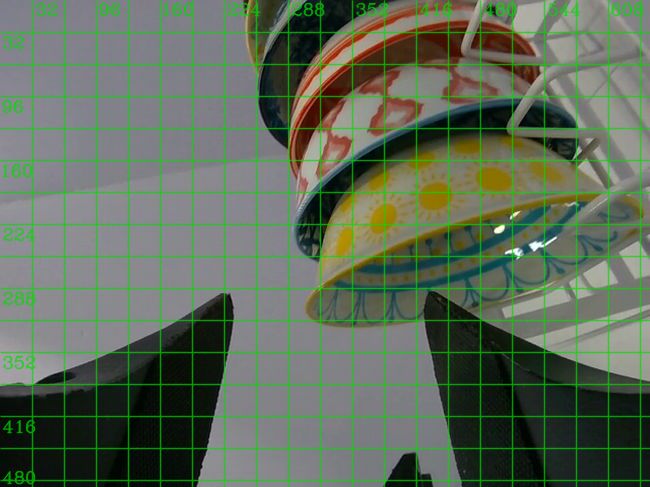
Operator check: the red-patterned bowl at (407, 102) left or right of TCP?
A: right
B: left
A
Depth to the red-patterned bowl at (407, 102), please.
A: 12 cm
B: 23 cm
A
